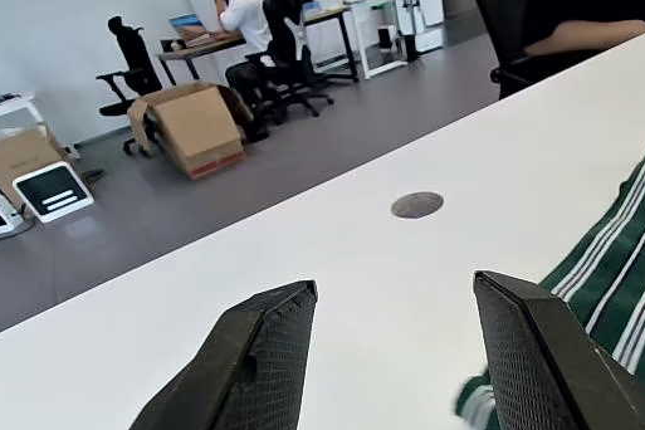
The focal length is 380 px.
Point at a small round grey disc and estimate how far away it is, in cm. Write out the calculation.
Pixel: (418, 206)
Edges: (391, 205), (441, 205)
Span in pixels = 441 − 391 = 50 px
Physical span ≈ 5.6 cm
Distance from the camera = focal length × physical span / span in pixels = 380 × 5.6 / 50 = 42.6 cm
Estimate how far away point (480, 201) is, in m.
0.391
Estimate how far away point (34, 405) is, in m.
0.289
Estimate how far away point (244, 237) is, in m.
0.435
